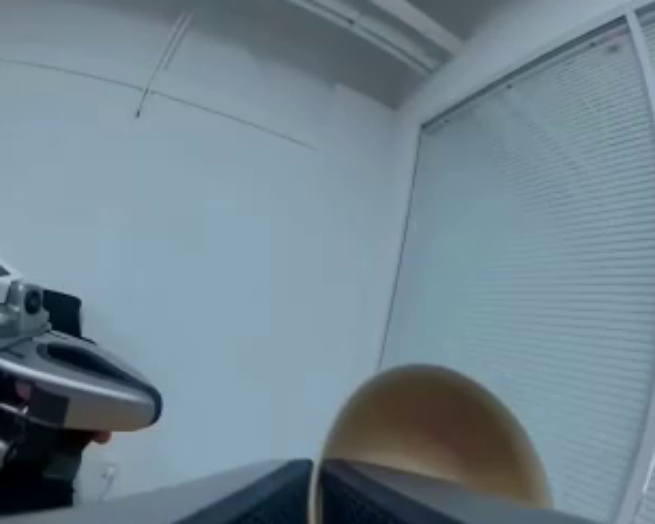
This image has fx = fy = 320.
The point at [591, 462] sits 1.8 feet from the camera.
A straight line from the point at [389, 151] to the point at [121, 187] would be 4.7 feet long.
As the crow flies, the point at [205, 327] to the point at [155, 456] is 2.1 feet.
Comparing how far the point at [121, 187] and the point at [434, 112] are from the camera, the nearer is the point at [121, 187].
The vector from the point at [591, 462] to the point at [505, 59] has a length of 4.9 feet.
Looking at the point at [389, 151] and the point at [155, 456], what sits nearer the lens is the point at [155, 456].
